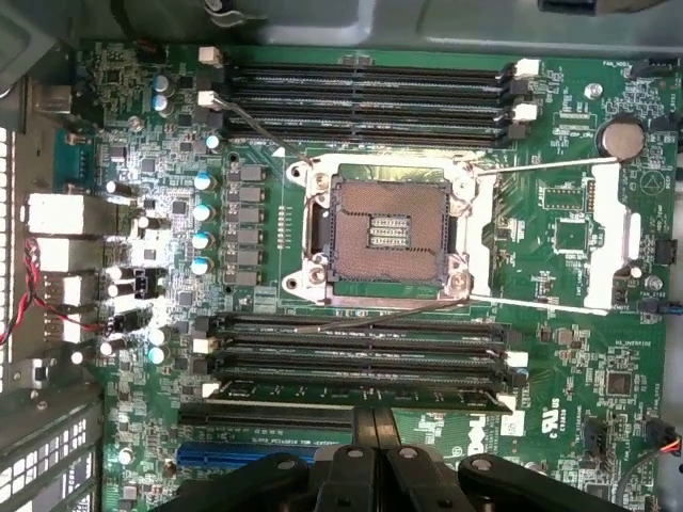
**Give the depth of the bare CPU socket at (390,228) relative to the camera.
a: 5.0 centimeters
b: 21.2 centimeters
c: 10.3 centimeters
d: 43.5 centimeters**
b

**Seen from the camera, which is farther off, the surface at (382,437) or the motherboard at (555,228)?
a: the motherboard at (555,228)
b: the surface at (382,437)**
a

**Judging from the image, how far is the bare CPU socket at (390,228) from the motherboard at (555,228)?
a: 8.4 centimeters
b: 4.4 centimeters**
a

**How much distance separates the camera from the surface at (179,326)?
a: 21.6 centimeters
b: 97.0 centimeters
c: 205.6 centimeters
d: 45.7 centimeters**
a

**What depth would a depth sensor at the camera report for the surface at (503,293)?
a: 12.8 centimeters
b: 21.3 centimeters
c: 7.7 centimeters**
b

